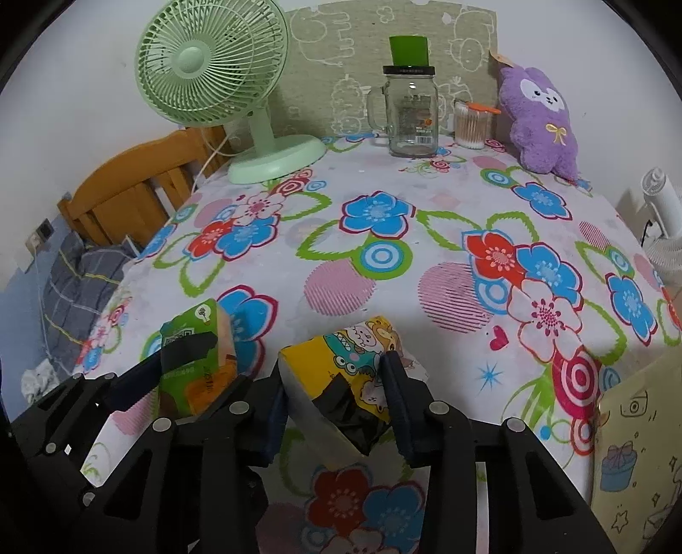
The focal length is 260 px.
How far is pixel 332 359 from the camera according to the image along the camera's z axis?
10.3 centimetres

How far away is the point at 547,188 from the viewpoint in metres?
0.252

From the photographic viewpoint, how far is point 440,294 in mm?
175

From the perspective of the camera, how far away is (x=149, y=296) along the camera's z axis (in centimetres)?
22.6

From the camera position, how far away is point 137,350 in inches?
7.18

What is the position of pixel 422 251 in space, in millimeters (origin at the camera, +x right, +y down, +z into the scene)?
(68, -33, 205)

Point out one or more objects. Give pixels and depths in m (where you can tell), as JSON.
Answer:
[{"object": "floral tablecloth", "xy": [383, 222], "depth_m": 0.238}, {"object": "glass jar mug", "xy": [409, 114]}, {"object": "purple plush toy", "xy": [539, 123]}, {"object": "cotton swab tub", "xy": [470, 123], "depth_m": 0.317}, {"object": "yellow cartoon-print tissue pack", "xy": [345, 375], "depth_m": 0.101}, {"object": "green desk fan", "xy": [238, 93], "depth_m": 0.230}]

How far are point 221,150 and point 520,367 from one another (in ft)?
1.952

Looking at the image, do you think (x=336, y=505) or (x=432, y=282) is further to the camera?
(x=432, y=282)

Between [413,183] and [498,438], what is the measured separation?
0.922 feet

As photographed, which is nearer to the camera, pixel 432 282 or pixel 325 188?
pixel 432 282

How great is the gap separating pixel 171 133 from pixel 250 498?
25.97 inches

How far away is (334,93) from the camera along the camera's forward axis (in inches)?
14.96

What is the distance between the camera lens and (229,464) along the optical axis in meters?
0.052

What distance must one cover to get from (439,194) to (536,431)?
244mm

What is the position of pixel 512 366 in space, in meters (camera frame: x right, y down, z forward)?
(0.107, 0.046, 0.132)

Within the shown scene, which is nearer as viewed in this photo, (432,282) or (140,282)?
(432,282)

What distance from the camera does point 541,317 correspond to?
0.478 ft
